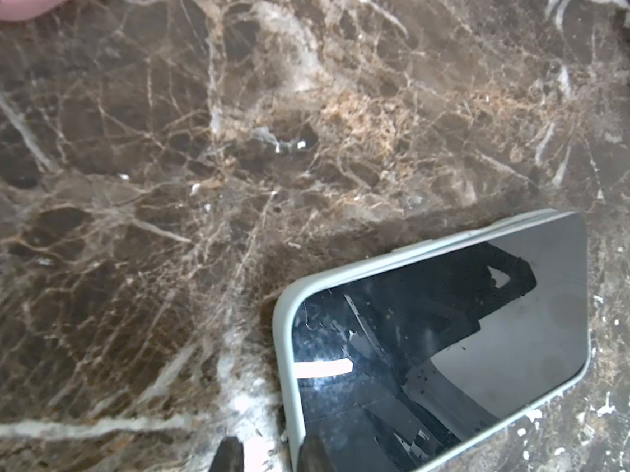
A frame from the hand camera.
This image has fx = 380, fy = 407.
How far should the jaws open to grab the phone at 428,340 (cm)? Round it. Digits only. 8
